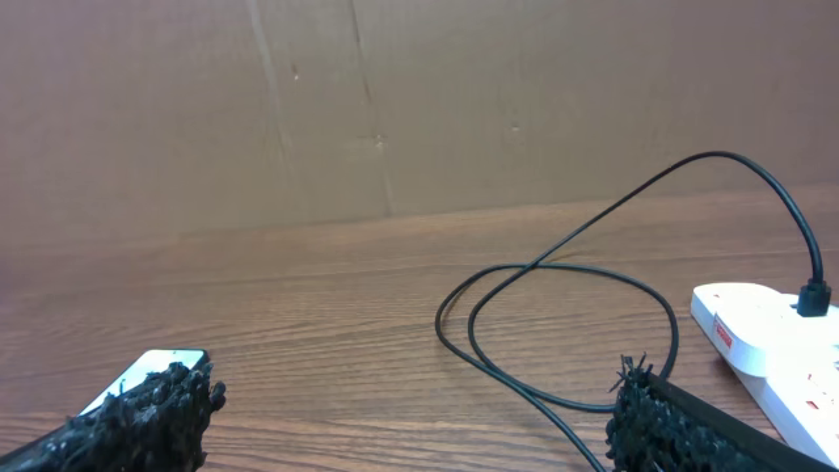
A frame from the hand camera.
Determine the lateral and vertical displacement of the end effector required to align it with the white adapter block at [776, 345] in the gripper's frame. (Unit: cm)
21.9cm right and 9.7cm down

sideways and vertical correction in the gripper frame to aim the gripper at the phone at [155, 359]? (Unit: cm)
25.5cm left and 21.1cm down

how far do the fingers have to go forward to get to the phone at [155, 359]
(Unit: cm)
24.9cm

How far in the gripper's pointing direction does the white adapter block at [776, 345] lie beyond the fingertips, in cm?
13.5cm

